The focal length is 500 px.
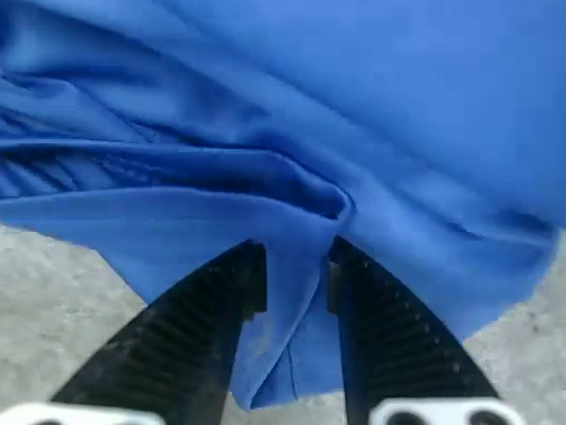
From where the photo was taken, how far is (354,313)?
10.9 centimetres

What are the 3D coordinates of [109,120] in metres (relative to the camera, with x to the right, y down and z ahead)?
(-0.043, -0.023, 0.126)

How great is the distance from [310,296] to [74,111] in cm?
7.8

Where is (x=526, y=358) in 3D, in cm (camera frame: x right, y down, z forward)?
(7.7, 4.7, 16.1)

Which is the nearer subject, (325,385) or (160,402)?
(160,402)

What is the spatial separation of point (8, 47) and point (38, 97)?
0.51 inches

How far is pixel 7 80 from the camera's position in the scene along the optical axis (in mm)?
125

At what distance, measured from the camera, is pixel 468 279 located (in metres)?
0.136

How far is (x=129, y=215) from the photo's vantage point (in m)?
0.135

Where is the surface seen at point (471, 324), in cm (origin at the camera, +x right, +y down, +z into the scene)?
(5.4, 3.2, 14.5)

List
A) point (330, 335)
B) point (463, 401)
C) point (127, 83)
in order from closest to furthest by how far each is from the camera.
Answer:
point (463, 401) < point (127, 83) < point (330, 335)

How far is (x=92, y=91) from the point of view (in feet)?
0.407

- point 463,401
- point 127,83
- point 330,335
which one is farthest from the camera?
point 330,335

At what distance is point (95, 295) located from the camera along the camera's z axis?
0.157 meters

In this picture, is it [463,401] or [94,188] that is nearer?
[463,401]

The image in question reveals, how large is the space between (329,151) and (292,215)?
19mm

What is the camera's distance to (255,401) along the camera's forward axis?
164 millimetres

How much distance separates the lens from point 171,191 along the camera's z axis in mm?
130

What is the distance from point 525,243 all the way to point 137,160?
4.08 inches

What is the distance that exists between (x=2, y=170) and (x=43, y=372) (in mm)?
78

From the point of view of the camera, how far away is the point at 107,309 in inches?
6.29

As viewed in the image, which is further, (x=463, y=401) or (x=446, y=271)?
(x=446, y=271)

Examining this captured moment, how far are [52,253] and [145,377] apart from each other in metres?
0.078
